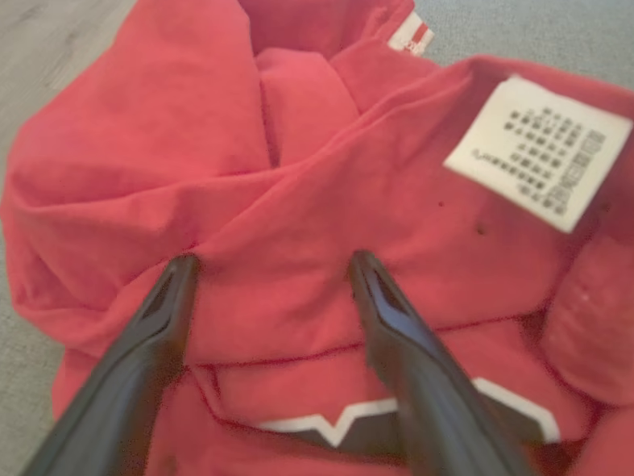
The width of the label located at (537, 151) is 2.5 cm.
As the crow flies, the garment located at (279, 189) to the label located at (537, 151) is 5.2 cm.
